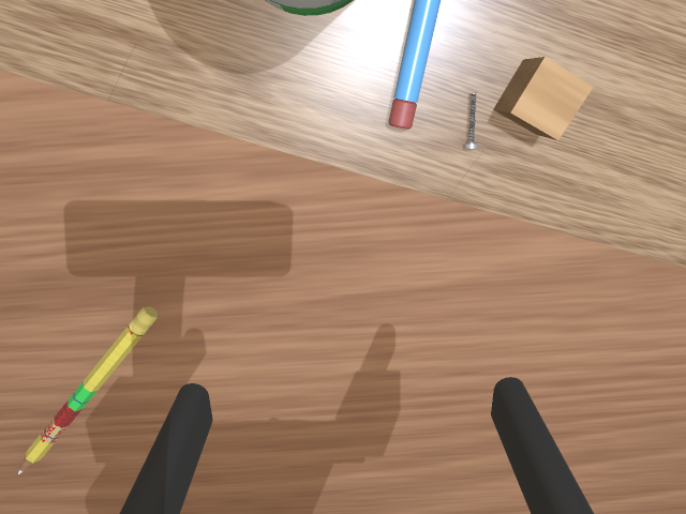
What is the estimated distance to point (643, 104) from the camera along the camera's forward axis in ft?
0.743

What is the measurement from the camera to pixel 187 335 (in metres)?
0.265

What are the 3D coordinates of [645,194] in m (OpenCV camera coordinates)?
(0.150, -0.031, 0.241)

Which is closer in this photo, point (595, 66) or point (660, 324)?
point (595, 66)

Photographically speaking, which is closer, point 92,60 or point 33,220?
point 92,60

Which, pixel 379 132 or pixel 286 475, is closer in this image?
pixel 379 132

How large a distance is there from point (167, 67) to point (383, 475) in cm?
25.5

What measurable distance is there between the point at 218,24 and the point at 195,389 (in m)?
0.162

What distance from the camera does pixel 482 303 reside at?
0.260 meters

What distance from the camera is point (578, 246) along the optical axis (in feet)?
0.821

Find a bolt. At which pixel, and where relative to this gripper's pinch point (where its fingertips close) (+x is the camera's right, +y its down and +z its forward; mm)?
[472, 123], offset (57, -101, 92)

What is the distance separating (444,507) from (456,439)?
0.172 feet

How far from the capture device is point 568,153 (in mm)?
234

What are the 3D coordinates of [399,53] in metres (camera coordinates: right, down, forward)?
(0.025, -0.091, 0.218)

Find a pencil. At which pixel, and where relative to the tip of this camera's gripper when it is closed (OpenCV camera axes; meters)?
(90, 386), offset (-0.139, 0.031, 0.132)

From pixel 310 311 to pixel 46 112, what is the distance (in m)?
0.157

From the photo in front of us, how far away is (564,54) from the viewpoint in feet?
0.718

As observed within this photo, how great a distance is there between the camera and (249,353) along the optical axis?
0.269m

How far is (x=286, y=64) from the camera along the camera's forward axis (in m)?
0.219

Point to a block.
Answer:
(542,97)
